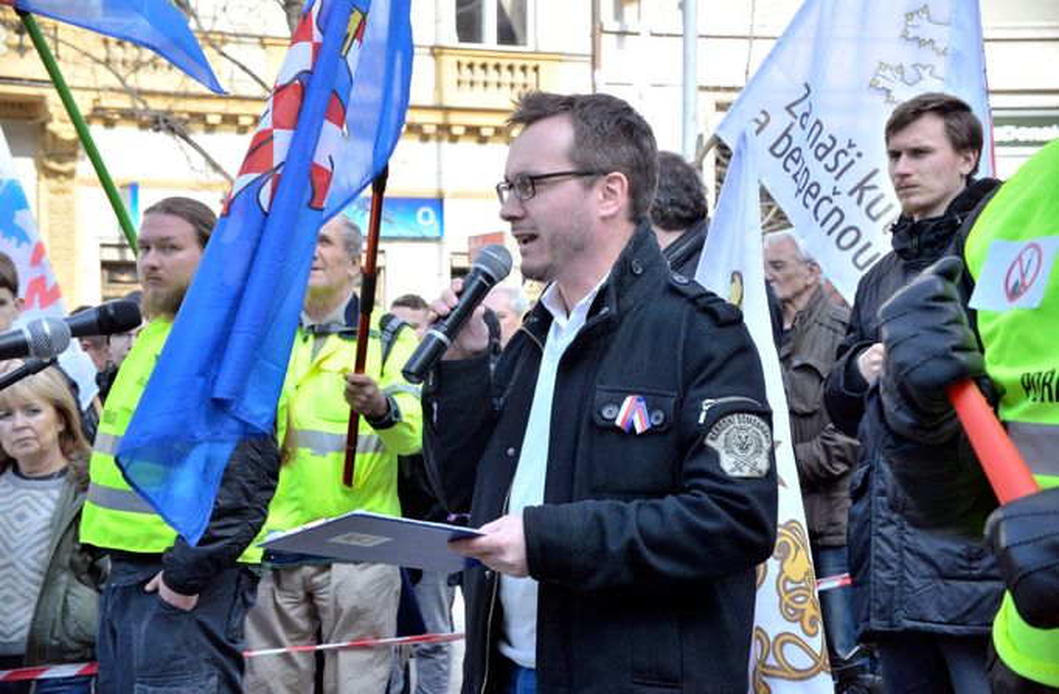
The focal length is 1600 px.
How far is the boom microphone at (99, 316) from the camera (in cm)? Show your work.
Opposite edges: (68, 328), (140, 312)
Real size parallel to the image plane ~ 19.6 cm
Apparent size = sqrt((140 - 68)**2 + (328 - 312)**2) = 74 px
Distance from the camera = focal length * real size / apparent size = 1600 * 19.6 / 74 = 423.8 cm
